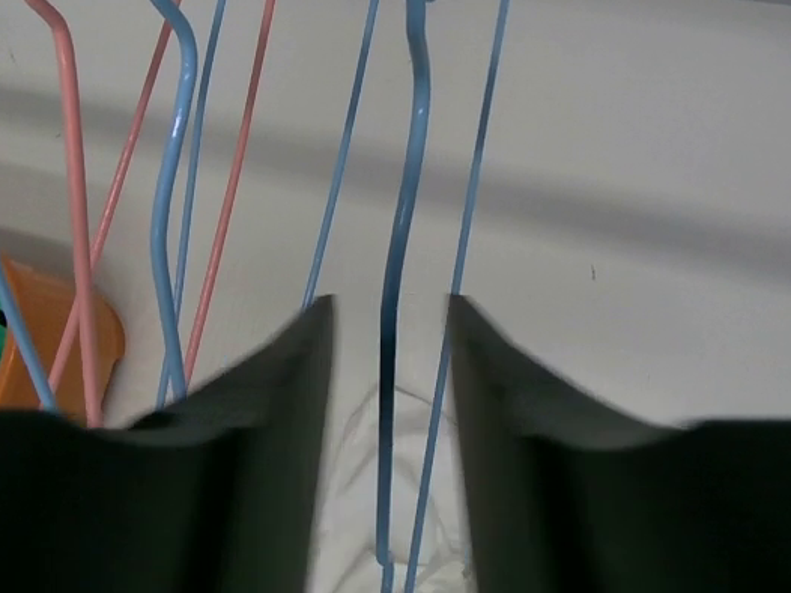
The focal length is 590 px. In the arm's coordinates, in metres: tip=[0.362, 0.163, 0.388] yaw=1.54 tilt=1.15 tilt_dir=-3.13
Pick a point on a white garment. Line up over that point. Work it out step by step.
White garment: at (348, 569)
Spot straight below the gripper: (441, 375)
Offset right in the picture ≈ -0.080 m
Offset up in the picture ≈ -0.158 m
Picture right, in the arm's axes = (cos(yaw), sin(yaw)) = (cos(1.54), sin(1.54)) = (0.031, 1.000)
Picture up, in the arm's axes = (-sin(yaw), cos(yaw)) = (-1.000, 0.031)
Move = offset right × picture right + offset up × picture up = -0.080 × (0.031, 1.000) + (-0.158) × (-1.000, 0.031) = (0.156, -0.085) m
Goal = tip + move = (0.362, 0.163) + (0.156, -0.085) = (0.518, 0.078) m
Distance to move = √(0.156² + (-0.085)²) = 0.178 m
Lined up already (within 0.02 m)? 0.178 ≥ 0.02, so no
